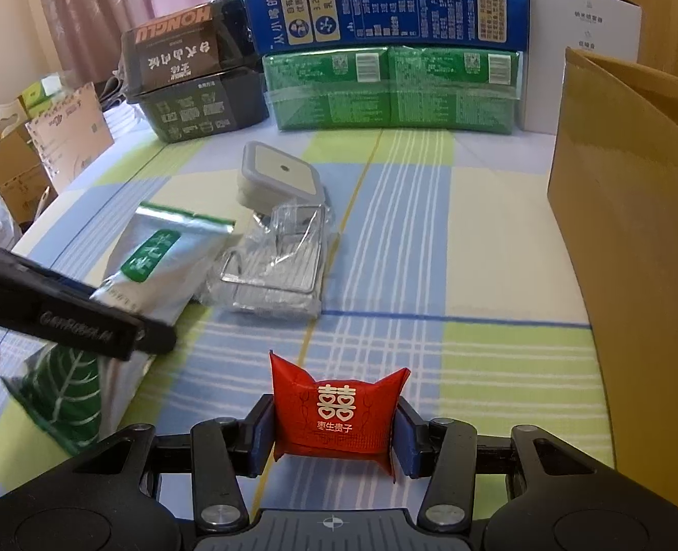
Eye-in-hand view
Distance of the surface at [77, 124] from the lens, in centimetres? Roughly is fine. 95
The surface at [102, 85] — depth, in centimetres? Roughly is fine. 114
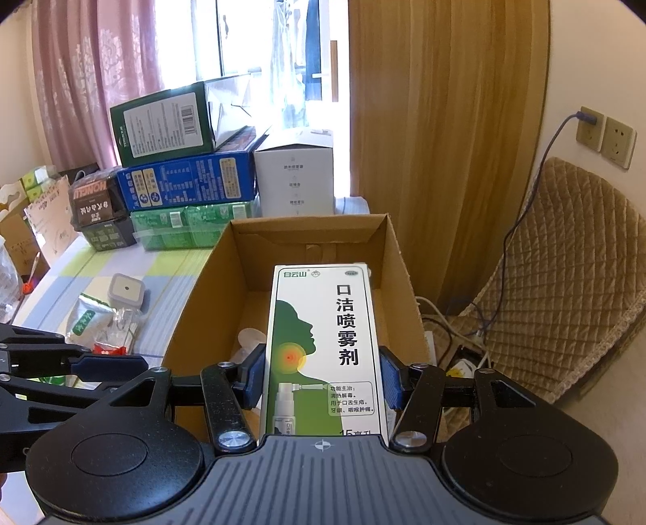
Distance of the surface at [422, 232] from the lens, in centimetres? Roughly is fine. 76
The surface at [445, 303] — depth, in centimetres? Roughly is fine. 93
